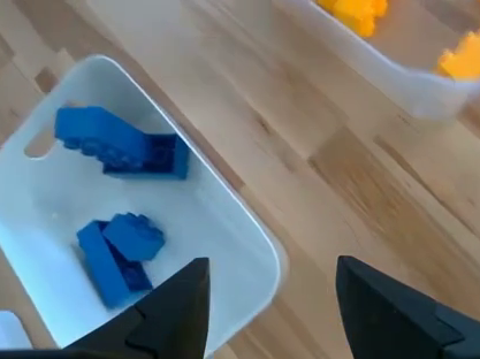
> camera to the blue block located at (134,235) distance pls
27.2cm
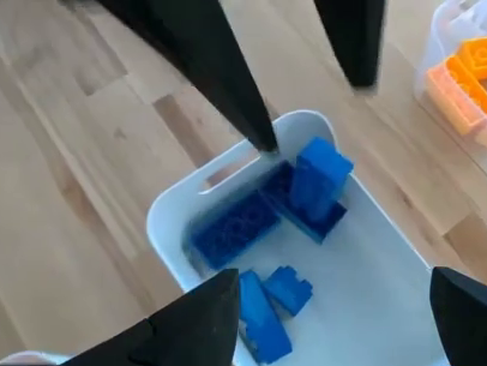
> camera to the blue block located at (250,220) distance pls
29.9cm
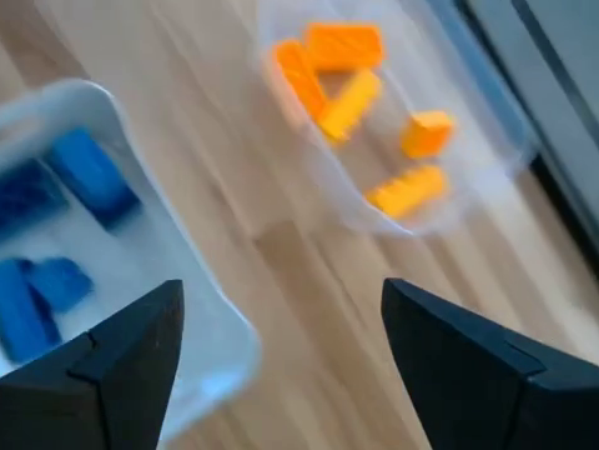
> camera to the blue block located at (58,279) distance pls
25.4cm
